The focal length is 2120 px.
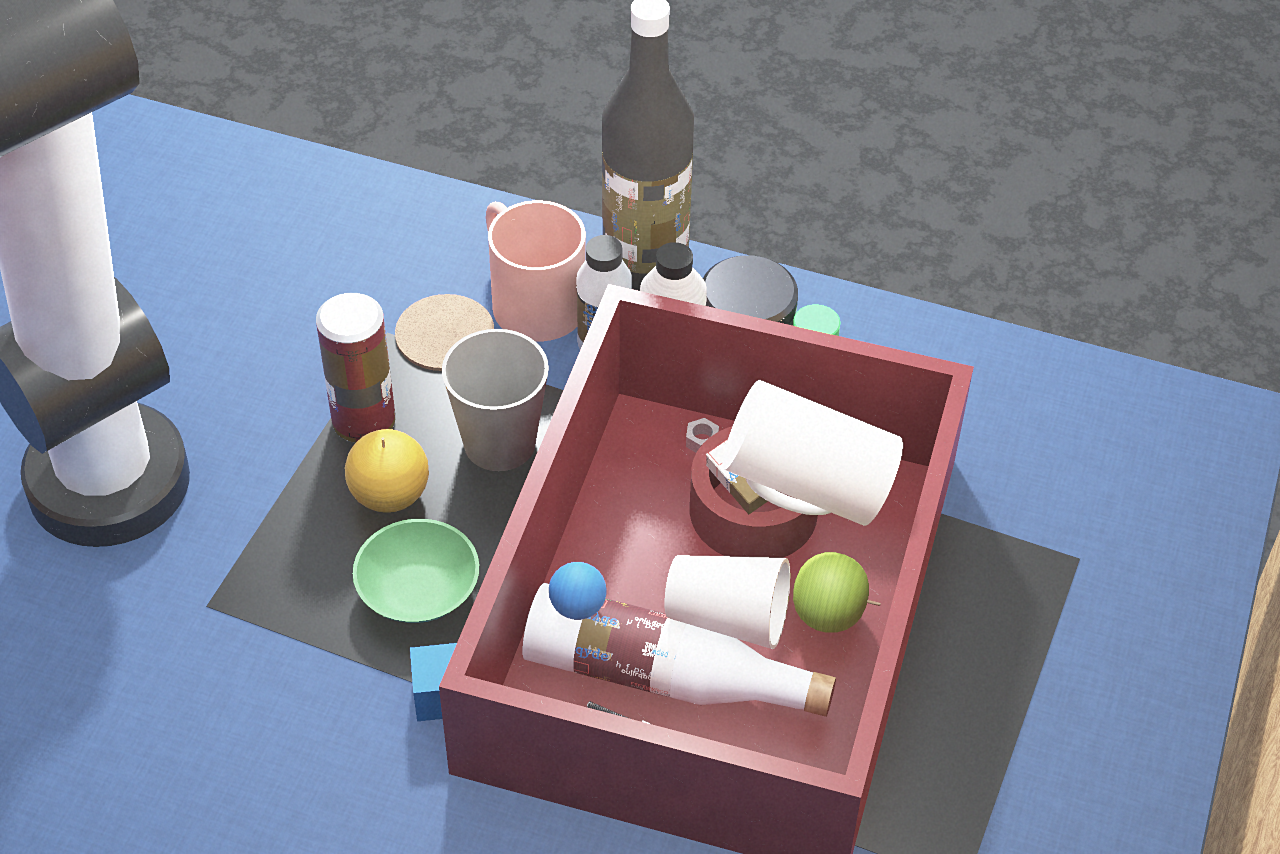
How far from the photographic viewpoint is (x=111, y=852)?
1.523 metres

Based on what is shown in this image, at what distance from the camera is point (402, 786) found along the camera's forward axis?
1560 millimetres

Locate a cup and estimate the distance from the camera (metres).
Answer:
(496, 382), 1.754 metres

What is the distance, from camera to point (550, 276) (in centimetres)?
177.8

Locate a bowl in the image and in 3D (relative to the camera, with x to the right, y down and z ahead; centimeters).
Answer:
[416, 570], at (-17.6, 11.3, 167.7)

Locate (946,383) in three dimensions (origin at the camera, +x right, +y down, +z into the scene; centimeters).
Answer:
(24.1, -3.4, 167.0)

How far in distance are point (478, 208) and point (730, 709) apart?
1.889 feet

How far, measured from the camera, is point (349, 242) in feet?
6.271

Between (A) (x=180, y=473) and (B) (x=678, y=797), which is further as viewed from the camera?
(A) (x=180, y=473)

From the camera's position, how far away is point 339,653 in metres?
1.632

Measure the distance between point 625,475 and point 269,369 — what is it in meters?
0.325

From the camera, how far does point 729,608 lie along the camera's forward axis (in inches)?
60.70

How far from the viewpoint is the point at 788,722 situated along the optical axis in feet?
5.233

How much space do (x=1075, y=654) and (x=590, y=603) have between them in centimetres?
38.5

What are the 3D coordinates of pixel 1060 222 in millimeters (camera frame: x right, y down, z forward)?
(617, -300, 3119)

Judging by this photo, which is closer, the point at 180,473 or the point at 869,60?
the point at 180,473

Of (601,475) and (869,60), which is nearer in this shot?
(601,475)

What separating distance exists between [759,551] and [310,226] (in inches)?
21.32

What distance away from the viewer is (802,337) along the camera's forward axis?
5.525 ft
